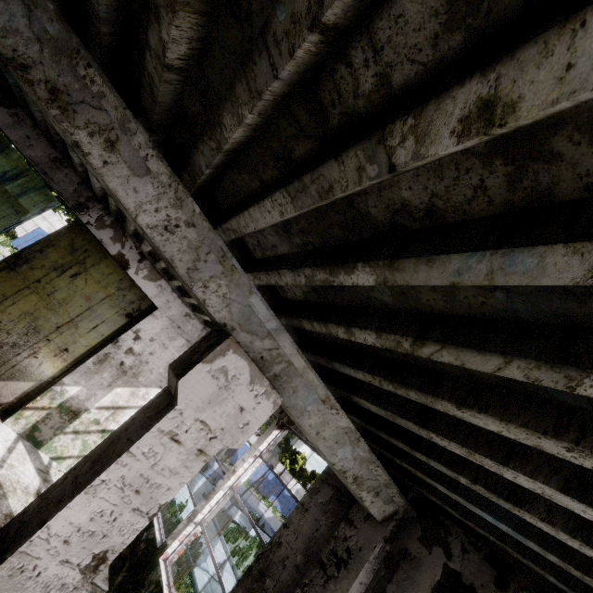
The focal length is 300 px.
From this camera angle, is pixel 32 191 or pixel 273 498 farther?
pixel 273 498

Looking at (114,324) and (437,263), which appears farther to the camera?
(114,324)

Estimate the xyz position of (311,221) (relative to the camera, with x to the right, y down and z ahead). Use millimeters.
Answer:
(100, -487, 1936)

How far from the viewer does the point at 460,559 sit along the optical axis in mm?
3203

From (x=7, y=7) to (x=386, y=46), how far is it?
235 centimetres

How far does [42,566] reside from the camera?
1.89 m

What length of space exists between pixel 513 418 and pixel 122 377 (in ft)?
27.1

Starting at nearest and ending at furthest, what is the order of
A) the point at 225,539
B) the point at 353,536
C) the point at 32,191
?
the point at 353,536, the point at 32,191, the point at 225,539

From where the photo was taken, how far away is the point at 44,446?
22.2 feet

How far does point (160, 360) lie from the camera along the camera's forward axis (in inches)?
313

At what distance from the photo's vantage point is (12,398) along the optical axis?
6676mm

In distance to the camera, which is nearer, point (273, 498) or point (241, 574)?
point (241, 574)

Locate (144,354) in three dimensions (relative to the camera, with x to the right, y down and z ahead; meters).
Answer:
(-3.98, 1.51, 7.75)

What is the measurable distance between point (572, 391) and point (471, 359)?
37 cm

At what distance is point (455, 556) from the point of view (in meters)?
3.24

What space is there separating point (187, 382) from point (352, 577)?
3129mm

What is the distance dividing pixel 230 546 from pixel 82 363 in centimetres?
1089

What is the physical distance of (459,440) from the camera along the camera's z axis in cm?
212

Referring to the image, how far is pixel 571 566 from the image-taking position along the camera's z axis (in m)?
2.08

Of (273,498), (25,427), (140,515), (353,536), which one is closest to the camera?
(140,515)

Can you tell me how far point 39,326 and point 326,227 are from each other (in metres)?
8.02

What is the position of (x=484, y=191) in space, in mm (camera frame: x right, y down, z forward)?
(680, -381, 1075)

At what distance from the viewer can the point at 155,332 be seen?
310 inches
